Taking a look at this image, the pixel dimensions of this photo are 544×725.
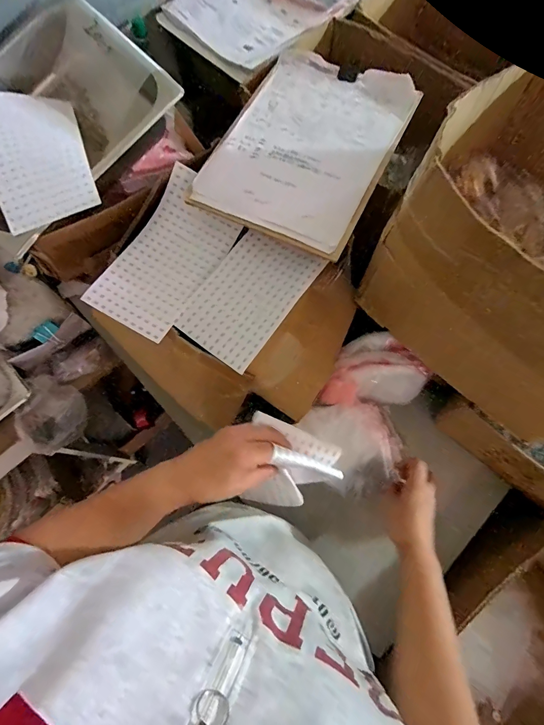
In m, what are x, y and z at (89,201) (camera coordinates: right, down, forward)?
(-0.241, -0.213, 0.458)

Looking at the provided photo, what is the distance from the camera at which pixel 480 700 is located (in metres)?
0.538

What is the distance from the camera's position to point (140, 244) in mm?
492

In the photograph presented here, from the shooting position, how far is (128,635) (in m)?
0.226

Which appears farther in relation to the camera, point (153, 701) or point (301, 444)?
point (301, 444)

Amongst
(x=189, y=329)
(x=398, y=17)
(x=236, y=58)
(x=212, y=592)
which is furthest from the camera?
(x=398, y=17)

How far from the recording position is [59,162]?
462 millimetres

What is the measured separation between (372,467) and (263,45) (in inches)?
28.74

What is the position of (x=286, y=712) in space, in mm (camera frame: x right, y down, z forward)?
(9, 229, 226)

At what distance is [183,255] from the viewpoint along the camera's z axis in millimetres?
497

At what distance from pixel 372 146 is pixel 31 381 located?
74.1 centimetres

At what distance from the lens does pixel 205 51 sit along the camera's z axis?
581 millimetres

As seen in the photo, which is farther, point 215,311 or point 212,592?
point 215,311

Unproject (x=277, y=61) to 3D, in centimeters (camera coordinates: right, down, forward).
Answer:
(0.8, -46.6, 53.6)

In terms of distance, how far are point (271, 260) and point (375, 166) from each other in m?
0.194

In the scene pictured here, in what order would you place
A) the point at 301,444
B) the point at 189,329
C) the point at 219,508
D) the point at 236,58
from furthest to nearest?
the point at 236,58 > the point at 219,508 > the point at 189,329 > the point at 301,444

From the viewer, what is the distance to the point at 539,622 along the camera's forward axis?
1.744ft

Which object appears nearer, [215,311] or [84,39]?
[215,311]

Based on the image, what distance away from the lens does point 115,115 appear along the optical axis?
52.6 centimetres

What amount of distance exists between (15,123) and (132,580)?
591mm

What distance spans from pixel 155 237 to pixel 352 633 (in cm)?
54.9

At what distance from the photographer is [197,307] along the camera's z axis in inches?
18.38

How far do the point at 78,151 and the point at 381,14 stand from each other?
0.664 m
